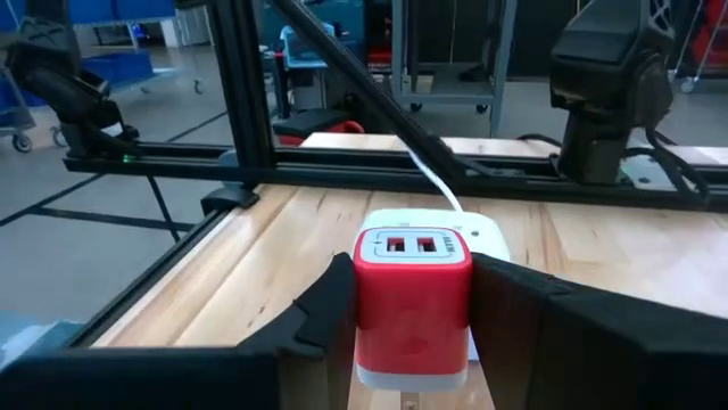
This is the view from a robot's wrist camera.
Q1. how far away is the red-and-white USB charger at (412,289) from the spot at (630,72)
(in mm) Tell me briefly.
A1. Close to 321 mm.

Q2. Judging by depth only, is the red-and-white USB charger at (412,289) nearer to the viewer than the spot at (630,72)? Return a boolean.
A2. true

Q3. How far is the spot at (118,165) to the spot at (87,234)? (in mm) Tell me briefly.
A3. 1558 mm

